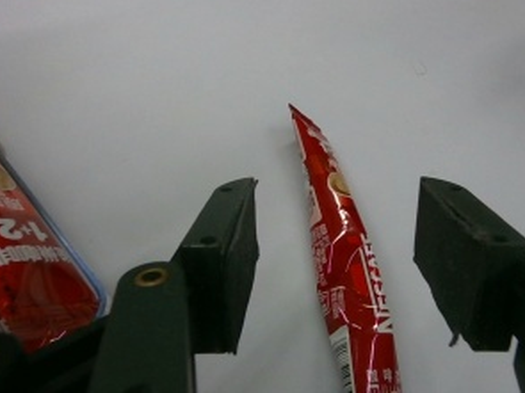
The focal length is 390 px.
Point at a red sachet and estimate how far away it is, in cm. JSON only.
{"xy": [351, 287], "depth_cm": 13.7}
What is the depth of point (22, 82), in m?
0.215
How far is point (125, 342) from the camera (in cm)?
5.2
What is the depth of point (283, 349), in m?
0.135
